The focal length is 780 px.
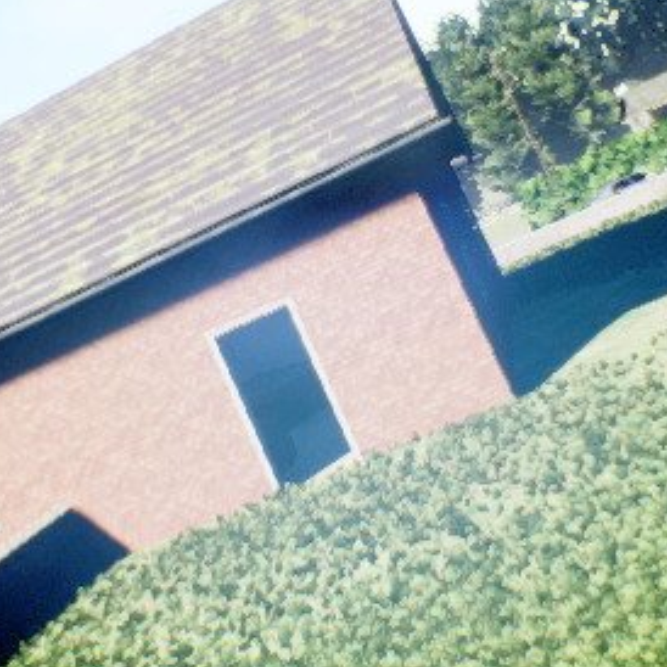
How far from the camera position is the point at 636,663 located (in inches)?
154

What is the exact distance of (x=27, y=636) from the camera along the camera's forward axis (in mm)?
9044

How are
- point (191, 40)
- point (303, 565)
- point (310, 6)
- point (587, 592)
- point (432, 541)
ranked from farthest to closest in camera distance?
point (191, 40) > point (310, 6) > point (303, 565) > point (432, 541) > point (587, 592)

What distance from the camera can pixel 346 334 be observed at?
9715mm

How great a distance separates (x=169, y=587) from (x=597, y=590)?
16.1 ft

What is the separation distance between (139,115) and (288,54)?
290cm

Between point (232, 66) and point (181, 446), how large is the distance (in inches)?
238

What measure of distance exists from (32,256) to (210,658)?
697 centimetres

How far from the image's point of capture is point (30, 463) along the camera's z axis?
36.1 ft

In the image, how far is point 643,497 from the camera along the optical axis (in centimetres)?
538

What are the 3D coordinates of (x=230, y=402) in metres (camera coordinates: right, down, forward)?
(-1.31, 0.80, 10.22)

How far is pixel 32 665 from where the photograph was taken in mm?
7995

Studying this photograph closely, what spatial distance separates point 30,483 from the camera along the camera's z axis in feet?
36.3

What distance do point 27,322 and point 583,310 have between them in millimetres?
8181

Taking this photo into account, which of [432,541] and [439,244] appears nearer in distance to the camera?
[432,541]

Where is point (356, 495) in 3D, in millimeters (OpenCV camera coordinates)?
(239, 1581, 8391)

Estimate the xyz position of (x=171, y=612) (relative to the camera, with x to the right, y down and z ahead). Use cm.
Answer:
(-150, 249, 776)

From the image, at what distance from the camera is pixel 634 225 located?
18919 millimetres

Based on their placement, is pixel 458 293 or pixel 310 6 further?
pixel 310 6

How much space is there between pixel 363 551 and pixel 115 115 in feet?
31.1

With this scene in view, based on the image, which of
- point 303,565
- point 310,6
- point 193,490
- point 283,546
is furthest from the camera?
point 310,6

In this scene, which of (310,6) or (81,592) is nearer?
(81,592)

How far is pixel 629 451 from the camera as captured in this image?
20.6 ft
